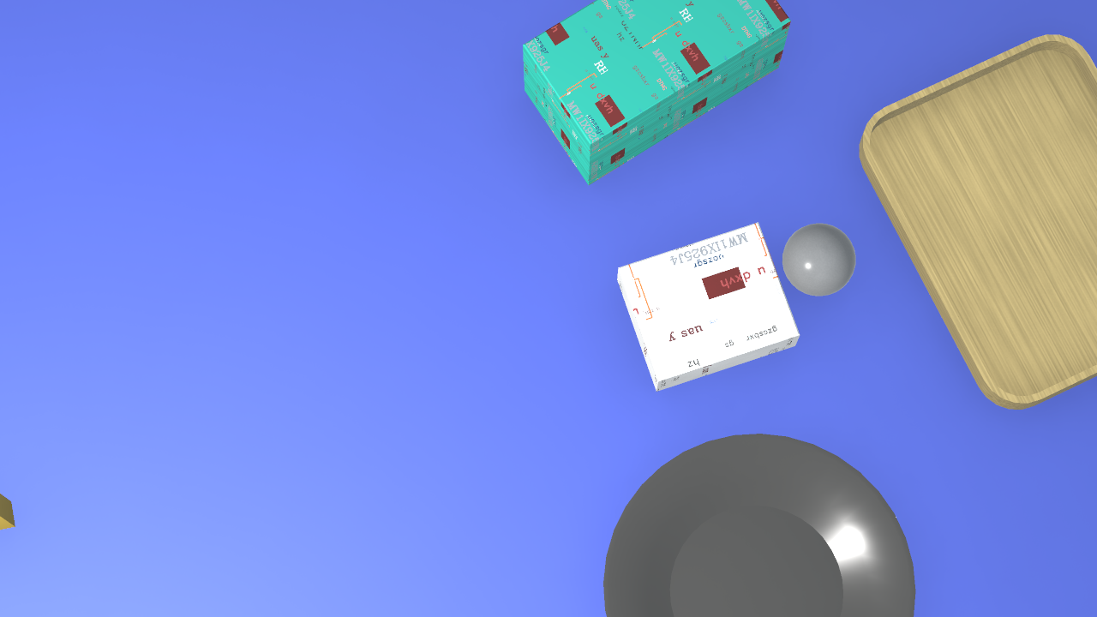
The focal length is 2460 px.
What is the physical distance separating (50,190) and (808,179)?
42.3 cm

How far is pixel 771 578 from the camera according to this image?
51.73 inches

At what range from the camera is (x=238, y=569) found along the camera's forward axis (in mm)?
1320

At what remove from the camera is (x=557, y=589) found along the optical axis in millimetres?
1317

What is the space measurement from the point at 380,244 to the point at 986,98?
0.35 metres

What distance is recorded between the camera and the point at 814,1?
139.5cm

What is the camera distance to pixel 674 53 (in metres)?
1.31

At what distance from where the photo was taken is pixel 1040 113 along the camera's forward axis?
1375 millimetres

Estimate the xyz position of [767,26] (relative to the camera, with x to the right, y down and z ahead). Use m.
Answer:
(0.117, -0.150, 1.309)

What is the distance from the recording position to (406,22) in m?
1.39

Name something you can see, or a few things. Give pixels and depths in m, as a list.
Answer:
- tray (1002, 212): 1.362 m
- ball (818, 260): 1.319 m

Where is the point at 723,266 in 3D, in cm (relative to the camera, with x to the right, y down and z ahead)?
(9.5, -2.2, 132.9)

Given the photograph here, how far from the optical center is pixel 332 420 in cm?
133.9

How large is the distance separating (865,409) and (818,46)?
0.21 m

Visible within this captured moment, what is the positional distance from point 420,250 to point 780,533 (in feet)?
0.82
